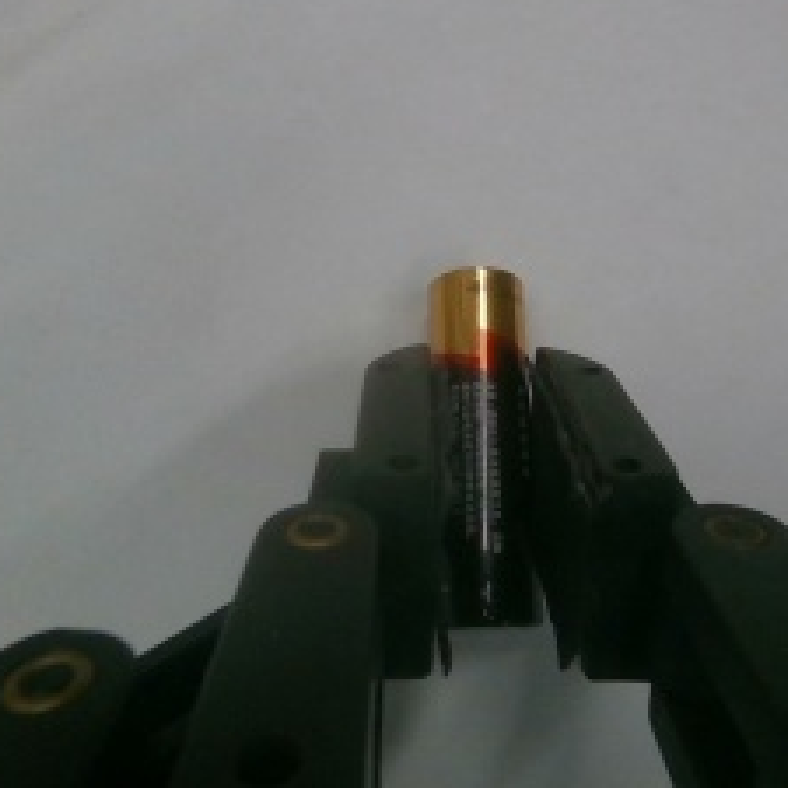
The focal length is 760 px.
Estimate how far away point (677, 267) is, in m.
0.132
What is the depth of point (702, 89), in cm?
14.6
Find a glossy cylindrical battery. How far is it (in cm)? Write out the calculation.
Position in the image: (478, 344)
Edge pixels: (473, 267), (500, 623)
Apparent size = sqrt((500 - 473)^2 + (623 - 267)^2) = 357 px
True size: about 4.4 cm
Depth = focal length * true size / apparent size = 760 * 4.4 / 357 = 9.4 cm
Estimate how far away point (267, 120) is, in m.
0.131
